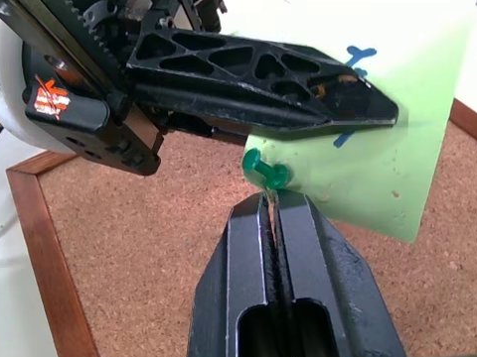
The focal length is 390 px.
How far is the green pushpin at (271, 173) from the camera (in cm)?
11.5
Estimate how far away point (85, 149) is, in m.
0.125
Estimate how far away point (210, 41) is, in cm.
11.3
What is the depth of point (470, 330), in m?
0.185
